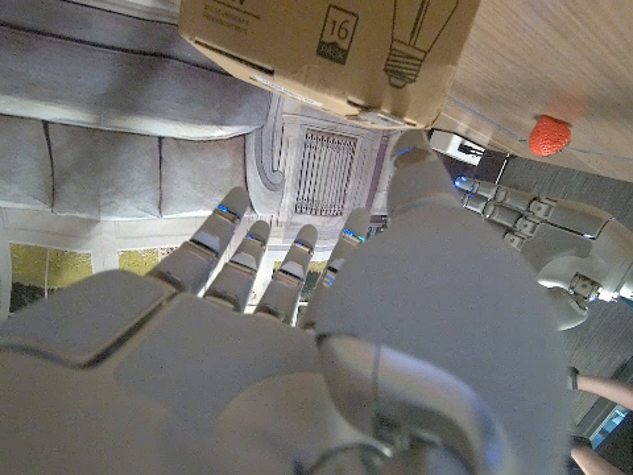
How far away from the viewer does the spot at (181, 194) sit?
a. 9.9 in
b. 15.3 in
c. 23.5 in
c.
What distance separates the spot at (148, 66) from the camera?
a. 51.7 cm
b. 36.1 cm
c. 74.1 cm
a.
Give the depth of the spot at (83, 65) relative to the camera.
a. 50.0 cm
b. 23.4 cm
a.
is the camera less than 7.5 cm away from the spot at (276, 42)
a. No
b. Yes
a.
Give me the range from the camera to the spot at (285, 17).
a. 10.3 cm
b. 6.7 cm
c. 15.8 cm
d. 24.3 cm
c.
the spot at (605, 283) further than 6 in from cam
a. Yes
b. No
a.
